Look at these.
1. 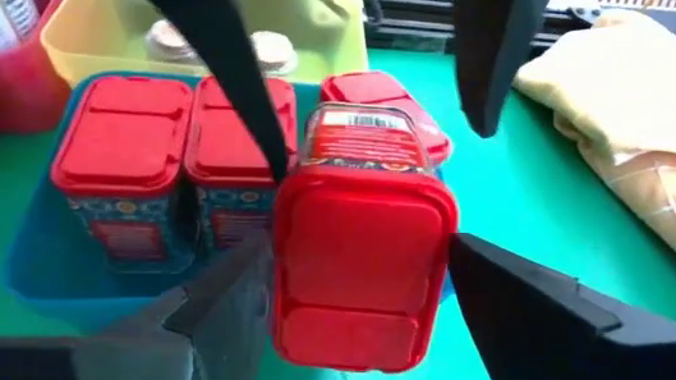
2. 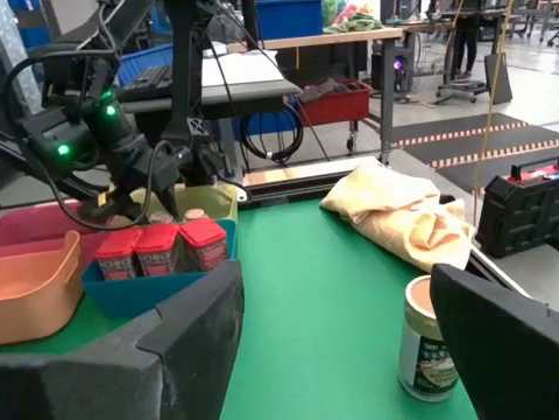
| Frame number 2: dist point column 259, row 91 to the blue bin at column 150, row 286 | 69.0 centimeters |
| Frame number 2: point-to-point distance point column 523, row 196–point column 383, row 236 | 147.1 centimeters |
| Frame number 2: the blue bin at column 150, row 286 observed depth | 47.2 centimeters |
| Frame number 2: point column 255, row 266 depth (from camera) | 57.5 centimeters |
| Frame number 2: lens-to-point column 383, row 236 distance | 56.2 centimeters |
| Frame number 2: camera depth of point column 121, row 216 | 55.4 centimeters |
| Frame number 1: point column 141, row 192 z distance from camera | 16.1 centimeters |
